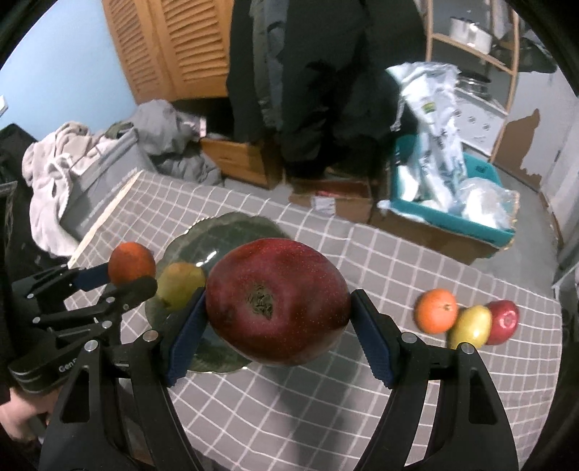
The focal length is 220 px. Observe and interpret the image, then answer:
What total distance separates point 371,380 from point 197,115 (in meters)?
1.088

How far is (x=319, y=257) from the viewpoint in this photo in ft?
0.336

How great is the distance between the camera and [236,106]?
0.561 m

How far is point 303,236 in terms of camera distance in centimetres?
35.1

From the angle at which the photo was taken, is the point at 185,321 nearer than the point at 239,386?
Yes

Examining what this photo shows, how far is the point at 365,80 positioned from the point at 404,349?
1.832 feet

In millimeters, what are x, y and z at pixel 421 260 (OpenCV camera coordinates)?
(218, 40, 295)

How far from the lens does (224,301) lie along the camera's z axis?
0.298 ft

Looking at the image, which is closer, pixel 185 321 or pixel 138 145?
pixel 185 321

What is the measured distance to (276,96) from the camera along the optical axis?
0.466 m

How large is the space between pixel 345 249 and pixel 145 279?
0.262 metres

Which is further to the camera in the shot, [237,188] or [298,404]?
[237,188]

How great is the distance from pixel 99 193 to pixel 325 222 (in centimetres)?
57.0

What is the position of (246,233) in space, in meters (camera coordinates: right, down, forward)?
(-0.052, -0.002, 0.347)

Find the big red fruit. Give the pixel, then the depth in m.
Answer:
(277,300), 0.085 m

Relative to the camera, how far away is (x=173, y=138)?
2.309 feet

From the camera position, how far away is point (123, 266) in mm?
143

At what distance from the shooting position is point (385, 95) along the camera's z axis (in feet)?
1.285
